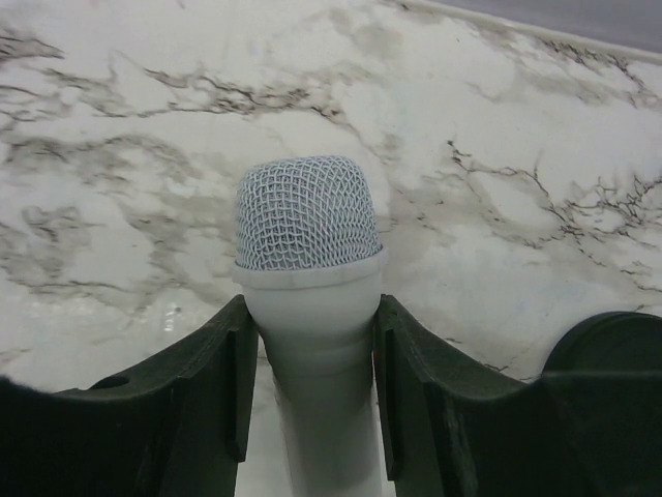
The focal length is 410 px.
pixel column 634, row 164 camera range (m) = 0.24
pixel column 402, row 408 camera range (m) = 0.09
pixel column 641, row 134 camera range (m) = 0.25
